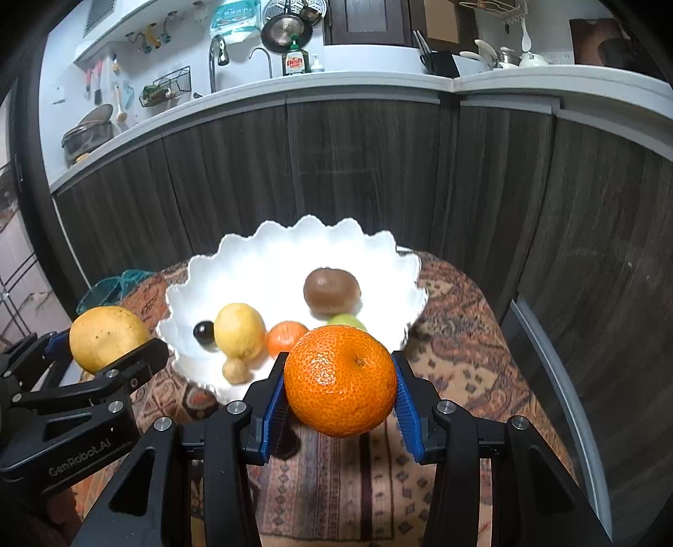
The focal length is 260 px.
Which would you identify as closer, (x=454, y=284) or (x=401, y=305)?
(x=401, y=305)

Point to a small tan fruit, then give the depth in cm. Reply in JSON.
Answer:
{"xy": [236, 370], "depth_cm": 21.1}

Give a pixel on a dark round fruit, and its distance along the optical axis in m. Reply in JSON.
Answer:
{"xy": [204, 333], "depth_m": 0.242}

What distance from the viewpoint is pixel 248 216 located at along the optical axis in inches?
28.64

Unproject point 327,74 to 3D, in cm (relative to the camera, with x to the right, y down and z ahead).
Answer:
(-3.2, -51.6, 46.3)

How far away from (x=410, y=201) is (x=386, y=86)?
336 millimetres

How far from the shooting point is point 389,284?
0.30 m

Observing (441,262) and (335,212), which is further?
(335,212)

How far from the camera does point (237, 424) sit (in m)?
0.07

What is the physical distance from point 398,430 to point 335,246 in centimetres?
25.4

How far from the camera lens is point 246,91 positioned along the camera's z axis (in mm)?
481

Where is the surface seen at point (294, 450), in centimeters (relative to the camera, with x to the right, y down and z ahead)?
(-3.8, 13.0, 17.9)

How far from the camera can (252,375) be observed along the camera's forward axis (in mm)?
238

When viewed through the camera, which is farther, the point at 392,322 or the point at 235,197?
the point at 235,197

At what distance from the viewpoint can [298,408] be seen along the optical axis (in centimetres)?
8.8

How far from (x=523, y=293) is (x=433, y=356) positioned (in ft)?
0.85

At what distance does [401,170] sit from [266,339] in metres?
0.59

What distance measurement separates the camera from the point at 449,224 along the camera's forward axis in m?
0.71

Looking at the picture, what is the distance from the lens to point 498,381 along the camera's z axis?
0.21 meters
